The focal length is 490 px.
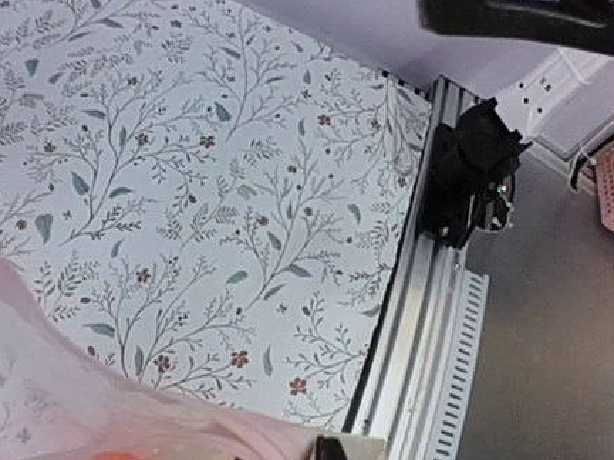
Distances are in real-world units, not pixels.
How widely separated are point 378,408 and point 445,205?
0.899 ft

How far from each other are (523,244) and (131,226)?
20.39 inches

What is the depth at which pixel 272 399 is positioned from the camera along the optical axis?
0.441 meters

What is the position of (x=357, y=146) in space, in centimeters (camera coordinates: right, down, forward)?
(6.5, -10.7, 61.8)

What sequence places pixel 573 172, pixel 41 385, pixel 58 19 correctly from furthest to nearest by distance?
1. pixel 573 172
2. pixel 58 19
3. pixel 41 385

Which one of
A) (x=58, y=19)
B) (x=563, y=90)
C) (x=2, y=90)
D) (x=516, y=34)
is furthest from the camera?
(x=58, y=19)

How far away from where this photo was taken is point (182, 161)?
0.523 m

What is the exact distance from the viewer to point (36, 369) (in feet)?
1.242

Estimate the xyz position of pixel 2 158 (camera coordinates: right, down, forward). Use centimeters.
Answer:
(-32.9, -7.5, 44.8)

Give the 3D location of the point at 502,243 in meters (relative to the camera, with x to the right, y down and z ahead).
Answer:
(0.269, 0.020, 0.631)

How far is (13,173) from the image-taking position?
0.446 meters

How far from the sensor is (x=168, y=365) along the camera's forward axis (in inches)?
16.65

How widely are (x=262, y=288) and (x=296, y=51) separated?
0.364 meters

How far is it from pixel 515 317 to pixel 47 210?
56.5cm

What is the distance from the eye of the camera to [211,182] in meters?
0.524

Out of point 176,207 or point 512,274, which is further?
point 512,274

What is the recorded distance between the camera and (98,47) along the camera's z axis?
555 mm

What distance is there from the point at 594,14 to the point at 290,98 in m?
0.529

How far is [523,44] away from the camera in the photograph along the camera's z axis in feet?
2.169

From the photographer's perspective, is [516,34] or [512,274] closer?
[516,34]

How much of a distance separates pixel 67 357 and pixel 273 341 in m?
0.199

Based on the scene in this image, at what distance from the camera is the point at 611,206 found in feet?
2.338

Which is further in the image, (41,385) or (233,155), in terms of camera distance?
(233,155)
